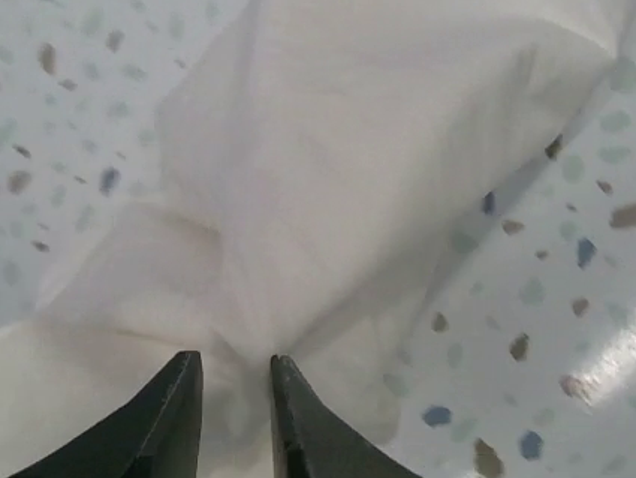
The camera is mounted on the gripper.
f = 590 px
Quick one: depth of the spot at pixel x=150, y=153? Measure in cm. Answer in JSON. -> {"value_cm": 38.2}
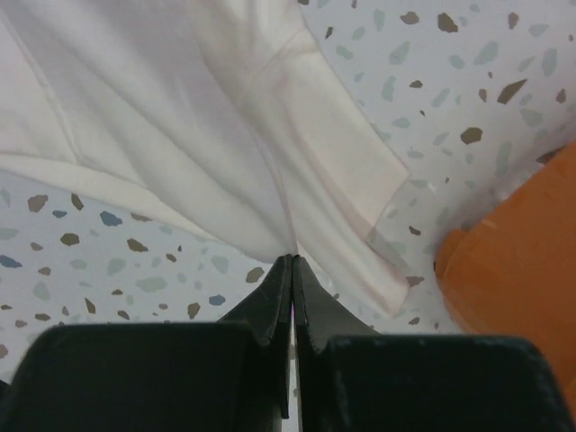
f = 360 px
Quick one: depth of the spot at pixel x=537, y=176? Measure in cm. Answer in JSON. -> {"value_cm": 27.5}
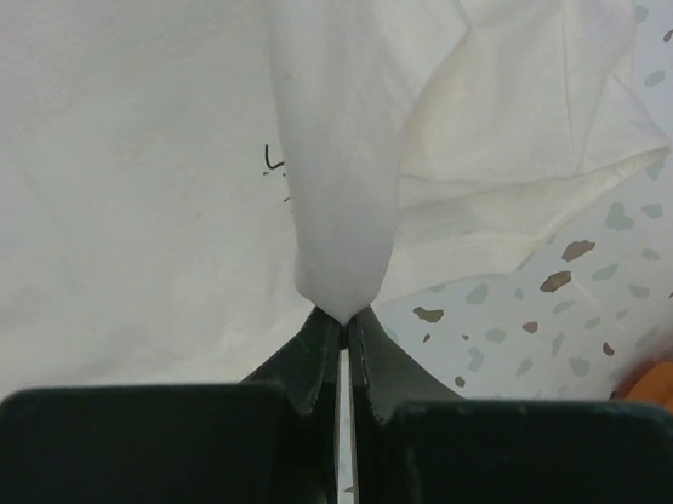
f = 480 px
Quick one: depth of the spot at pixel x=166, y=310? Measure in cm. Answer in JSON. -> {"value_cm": 26.3}
